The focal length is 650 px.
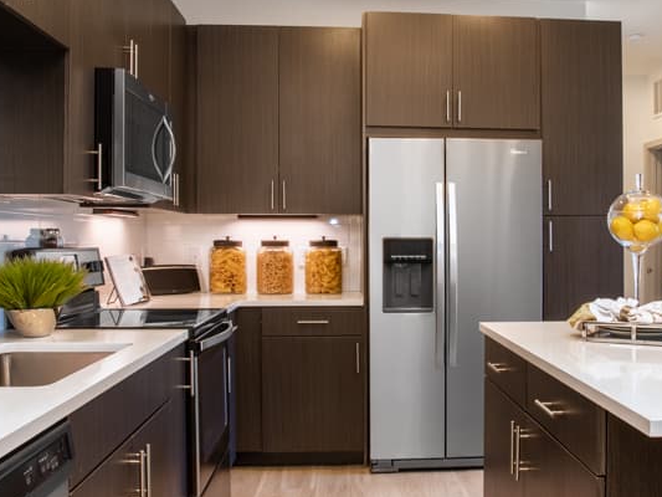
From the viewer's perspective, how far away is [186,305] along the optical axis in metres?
3.15

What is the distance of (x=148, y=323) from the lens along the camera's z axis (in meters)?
2.30

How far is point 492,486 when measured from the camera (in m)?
2.18

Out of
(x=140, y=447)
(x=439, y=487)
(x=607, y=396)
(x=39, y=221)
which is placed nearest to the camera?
(x=607, y=396)

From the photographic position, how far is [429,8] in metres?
3.84

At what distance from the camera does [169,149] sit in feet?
9.22

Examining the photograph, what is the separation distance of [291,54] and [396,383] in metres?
1.84

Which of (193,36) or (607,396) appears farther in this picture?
(193,36)

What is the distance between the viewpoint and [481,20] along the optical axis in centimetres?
344

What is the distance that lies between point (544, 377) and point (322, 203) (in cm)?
209

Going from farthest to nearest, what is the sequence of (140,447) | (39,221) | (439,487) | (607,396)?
(439,487) → (39,221) → (140,447) → (607,396)

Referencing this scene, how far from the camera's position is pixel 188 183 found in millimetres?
3483

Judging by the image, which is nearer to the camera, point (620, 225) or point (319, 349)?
point (620, 225)

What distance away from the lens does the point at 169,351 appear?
6.59ft

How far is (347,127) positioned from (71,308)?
1.78 metres

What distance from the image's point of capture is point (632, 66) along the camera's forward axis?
215 inches

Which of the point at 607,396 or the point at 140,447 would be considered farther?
the point at 140,447

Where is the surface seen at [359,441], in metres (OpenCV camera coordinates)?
(0.15, 1.00, 3.36)

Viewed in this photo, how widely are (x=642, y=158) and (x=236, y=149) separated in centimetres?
391

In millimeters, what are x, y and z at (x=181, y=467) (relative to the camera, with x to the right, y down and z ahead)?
(-492, 724, 2148)

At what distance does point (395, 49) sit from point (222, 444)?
2.12 meters

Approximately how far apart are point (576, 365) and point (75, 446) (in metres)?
1.08

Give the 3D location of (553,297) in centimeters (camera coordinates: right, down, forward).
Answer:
(116, 26, 341)
